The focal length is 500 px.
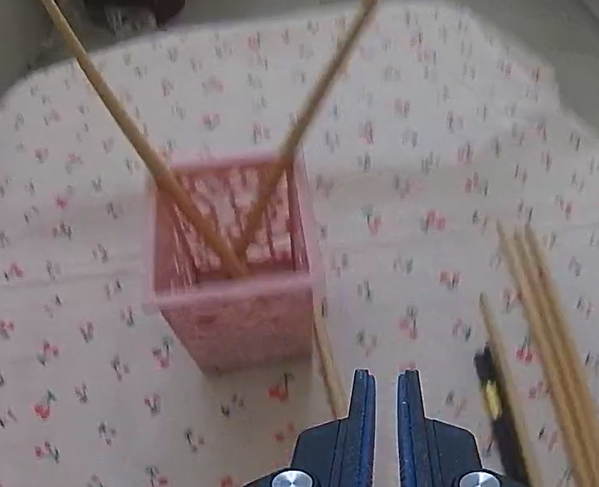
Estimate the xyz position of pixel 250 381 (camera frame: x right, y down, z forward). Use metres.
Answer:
(-0.030, 0.079, 0.285)

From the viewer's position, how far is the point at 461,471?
81 millimetres

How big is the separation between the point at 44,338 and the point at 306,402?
179 mm

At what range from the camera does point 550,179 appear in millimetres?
360

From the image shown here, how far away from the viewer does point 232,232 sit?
28.0 cm

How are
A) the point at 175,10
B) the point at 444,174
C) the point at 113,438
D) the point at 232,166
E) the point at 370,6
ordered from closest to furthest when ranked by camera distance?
the point at 370,6 → the point at 232,166 → the point at 113,438 → the point at 444,174 → the point at 175,10

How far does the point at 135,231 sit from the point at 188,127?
0.10 m

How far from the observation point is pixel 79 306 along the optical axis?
12.32 inches

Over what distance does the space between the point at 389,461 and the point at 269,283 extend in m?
0.13

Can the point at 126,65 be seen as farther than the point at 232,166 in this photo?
Yes

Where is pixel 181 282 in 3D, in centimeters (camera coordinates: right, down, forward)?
(-6.2, 2.0, 25.7)

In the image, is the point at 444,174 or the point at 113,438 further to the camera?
the point at 444,174

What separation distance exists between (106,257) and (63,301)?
4.3cm

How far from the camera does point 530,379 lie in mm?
277

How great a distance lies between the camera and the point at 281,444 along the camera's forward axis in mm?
264

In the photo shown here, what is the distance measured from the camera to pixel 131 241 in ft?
1.10

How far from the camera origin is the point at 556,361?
280mm

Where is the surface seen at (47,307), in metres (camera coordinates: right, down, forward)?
(-0.175, 0.041, 0.313)

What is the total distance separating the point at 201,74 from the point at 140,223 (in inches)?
6.06

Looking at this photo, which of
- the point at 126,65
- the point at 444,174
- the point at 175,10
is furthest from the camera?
the point at 175,10

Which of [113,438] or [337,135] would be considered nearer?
[113,438]

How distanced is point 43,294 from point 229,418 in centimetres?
16.0

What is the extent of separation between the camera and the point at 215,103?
399mm
